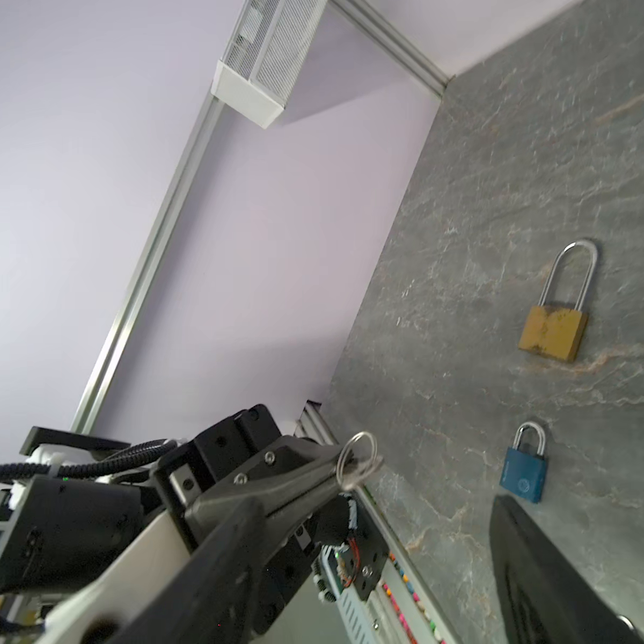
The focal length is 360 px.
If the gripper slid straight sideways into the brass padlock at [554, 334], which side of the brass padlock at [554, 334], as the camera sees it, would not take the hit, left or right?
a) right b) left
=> a
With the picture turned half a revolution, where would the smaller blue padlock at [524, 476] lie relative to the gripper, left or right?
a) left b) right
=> a
